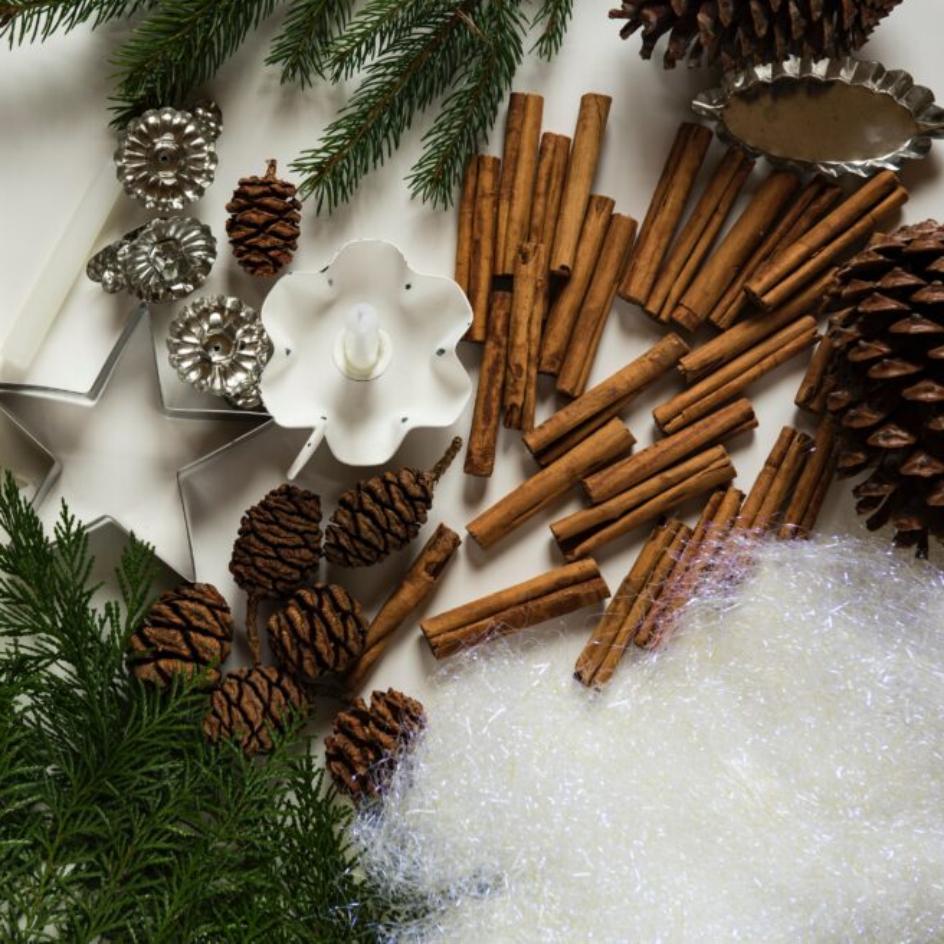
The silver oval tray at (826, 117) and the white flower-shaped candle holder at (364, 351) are 20cm apart.
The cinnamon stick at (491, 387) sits 69cm from the camera.
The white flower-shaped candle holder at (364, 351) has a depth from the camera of 66cm.
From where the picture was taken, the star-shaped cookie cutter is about 68cm away.
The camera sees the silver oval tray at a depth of 68cm.
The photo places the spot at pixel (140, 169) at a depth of 68cm.
